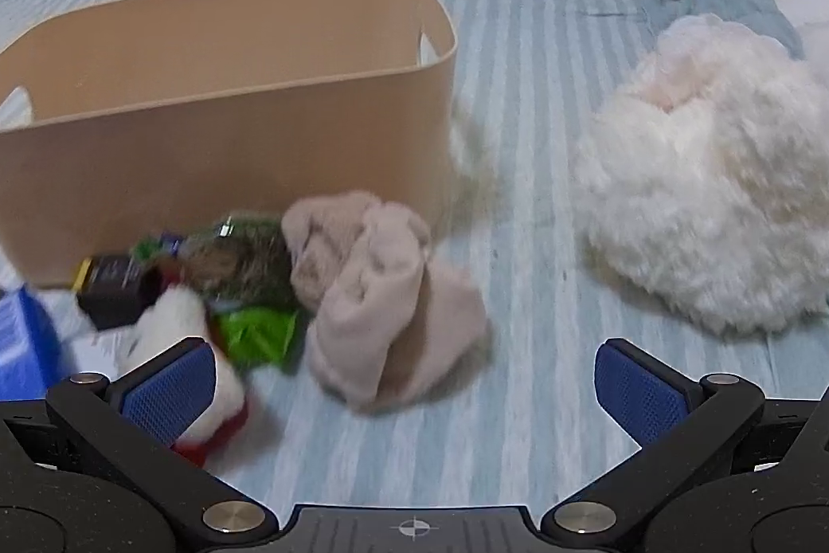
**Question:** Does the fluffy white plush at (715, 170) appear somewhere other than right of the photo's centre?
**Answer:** No

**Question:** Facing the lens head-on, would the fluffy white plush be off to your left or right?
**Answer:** Left

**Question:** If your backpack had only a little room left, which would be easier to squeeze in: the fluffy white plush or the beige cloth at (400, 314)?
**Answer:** The beige cloth

